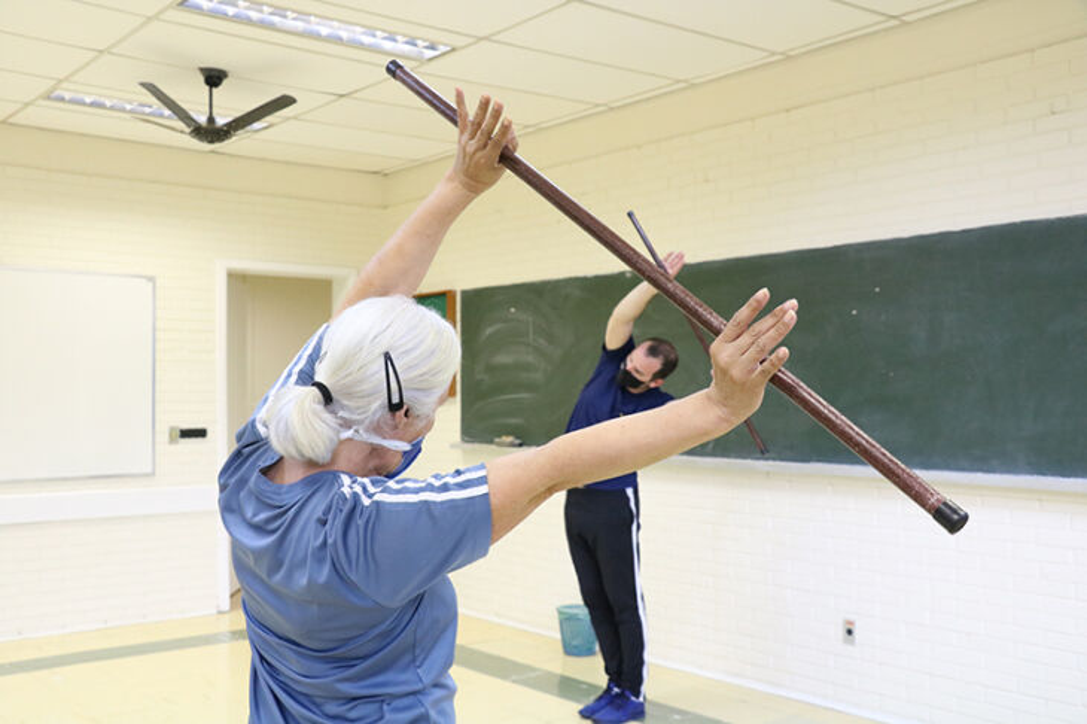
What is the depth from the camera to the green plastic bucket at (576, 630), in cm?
580.1
